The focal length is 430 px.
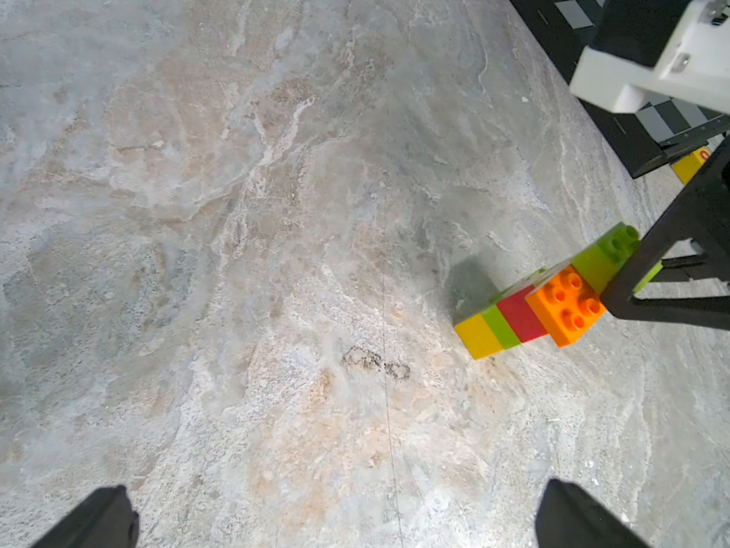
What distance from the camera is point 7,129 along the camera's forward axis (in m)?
0.291

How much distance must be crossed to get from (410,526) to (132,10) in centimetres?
45.8

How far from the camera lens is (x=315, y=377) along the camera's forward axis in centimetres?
31.0

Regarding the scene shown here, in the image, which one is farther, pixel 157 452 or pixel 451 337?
pixel 451 337

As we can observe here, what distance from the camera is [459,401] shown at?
1.130 feet

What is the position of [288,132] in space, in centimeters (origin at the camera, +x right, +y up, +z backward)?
(-7.0, 12.0, -37.7)

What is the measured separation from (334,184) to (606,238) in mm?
209

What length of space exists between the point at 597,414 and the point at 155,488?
1.156ft

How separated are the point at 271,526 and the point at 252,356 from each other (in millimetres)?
101

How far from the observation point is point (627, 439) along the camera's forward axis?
0.388 meters

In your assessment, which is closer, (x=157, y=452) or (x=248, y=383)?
(x=157, y=452)

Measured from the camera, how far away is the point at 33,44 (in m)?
0.320

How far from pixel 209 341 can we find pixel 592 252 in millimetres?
257

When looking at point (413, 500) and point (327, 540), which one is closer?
point (327, 540)

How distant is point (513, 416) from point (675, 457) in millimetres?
165

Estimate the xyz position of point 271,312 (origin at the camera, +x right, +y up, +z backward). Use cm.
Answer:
(-7.1, -2.7, -31.5)

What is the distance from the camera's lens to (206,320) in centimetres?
29.6

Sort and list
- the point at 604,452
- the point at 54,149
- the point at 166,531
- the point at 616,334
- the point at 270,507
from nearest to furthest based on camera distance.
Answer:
the point at 166,531
the point at 270,507
the point at 54,149
the point at 604,452
the point at 616,334

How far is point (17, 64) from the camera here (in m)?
0.310

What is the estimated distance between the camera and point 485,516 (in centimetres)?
32.0

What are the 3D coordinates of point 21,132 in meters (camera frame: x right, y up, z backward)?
(-0.254, 0.098, -0.294)

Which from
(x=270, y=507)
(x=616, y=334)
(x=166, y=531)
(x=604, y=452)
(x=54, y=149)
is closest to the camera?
(x=166, y=531)

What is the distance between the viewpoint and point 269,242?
33.3 cm
